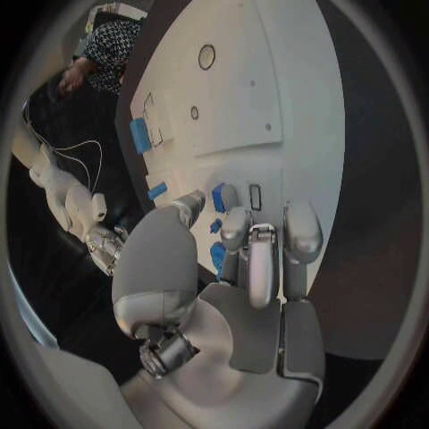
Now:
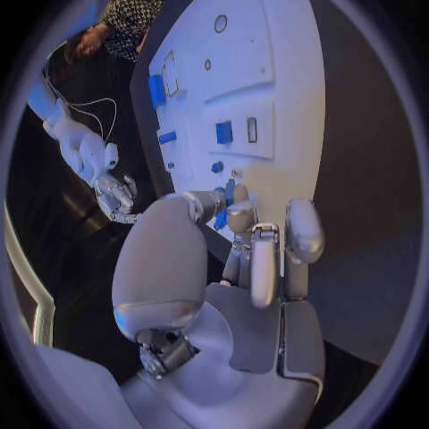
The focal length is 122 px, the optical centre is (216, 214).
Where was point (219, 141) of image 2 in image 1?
[218, 211]
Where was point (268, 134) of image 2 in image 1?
[275, 203]
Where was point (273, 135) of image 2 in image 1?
[280, 203]
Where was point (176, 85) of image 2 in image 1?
[160, 135]
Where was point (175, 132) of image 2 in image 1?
[166, 184]
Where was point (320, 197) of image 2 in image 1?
[329, 258]
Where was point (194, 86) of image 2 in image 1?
[181, 136]
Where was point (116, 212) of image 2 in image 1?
[112, 266]
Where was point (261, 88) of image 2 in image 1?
[265, 146]
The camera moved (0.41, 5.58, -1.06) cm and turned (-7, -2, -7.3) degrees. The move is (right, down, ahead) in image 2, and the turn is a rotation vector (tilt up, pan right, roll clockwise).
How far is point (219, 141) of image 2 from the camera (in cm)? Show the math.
In image 1: (218, 211)
Lens distortion: too large to triangulate
Depth by eye: about 14.5 cm
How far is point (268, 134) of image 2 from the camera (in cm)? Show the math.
In image 1: (275, 203)
Lens distortion: too large to triangulate
Depth by eye: about 11.4 cm
